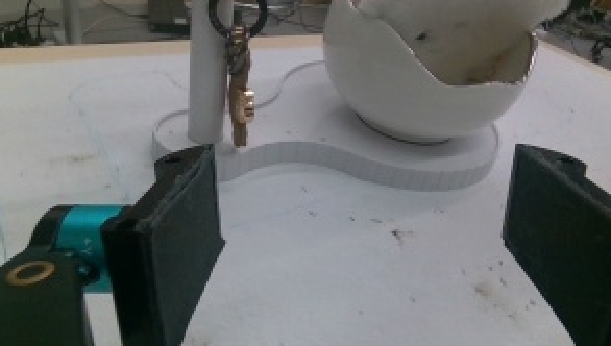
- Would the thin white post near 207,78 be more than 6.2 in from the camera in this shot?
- Yes.
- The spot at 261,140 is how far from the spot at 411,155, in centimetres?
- 9.8 cm.
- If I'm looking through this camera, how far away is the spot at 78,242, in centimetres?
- 7.8 cm.
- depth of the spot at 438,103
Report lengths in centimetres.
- 25.9 cm.
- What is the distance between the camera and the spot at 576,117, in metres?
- 0.438 m.
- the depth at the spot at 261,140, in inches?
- 10.8 in.
